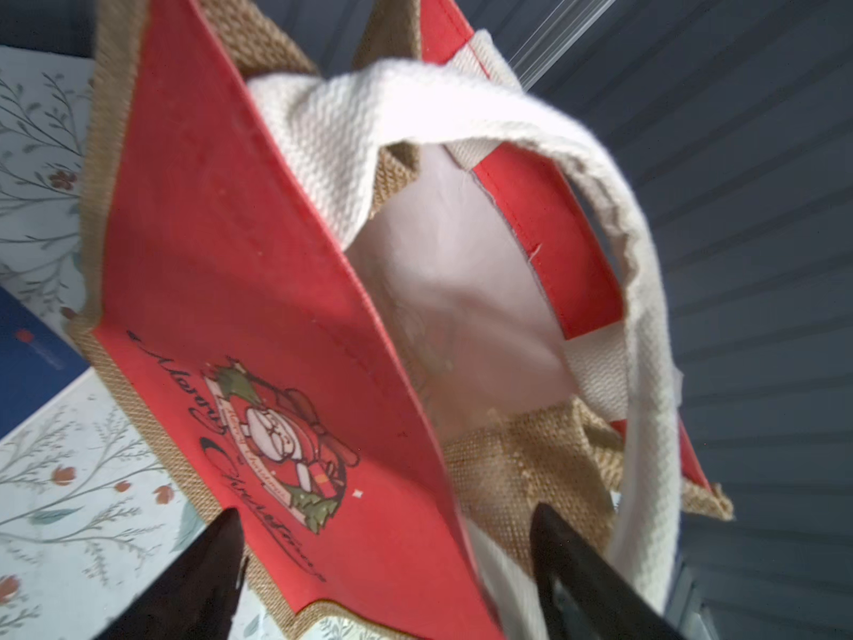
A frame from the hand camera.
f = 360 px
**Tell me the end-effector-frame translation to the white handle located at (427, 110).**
right 1.0 cm, then up 9.1 cm, then forward 3.0 cm

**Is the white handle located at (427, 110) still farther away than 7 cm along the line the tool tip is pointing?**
no

